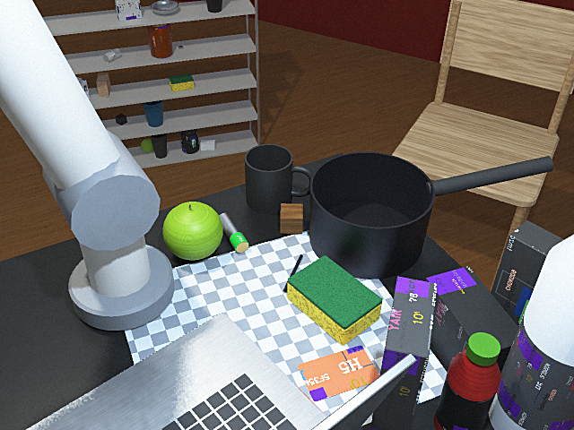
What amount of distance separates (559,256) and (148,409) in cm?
45.0

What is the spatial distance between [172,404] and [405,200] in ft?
1.49

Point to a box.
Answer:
(401, 342)

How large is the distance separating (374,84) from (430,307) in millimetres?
2745

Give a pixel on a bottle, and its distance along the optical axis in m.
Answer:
(470, 385), 0.611 m

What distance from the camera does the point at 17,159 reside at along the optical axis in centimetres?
267.7

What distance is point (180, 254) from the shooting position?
2.788ft

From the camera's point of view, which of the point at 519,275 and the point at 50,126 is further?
the point at 519,275

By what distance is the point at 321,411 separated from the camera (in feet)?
2.26

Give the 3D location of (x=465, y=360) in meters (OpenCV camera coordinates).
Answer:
(0.174, 0.142, 0.612)

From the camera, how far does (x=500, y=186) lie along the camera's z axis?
1815 millimetres

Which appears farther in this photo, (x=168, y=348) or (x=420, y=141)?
(x=420, y=141)

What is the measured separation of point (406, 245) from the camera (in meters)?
0.83

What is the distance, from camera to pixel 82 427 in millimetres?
671

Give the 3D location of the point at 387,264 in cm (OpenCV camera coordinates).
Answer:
(13.4, 6.7, 84.2)

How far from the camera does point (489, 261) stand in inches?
88.07

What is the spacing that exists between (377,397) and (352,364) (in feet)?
0.78

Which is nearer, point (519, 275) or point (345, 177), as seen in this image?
point (519, 275)

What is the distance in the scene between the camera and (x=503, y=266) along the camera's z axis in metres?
0.70
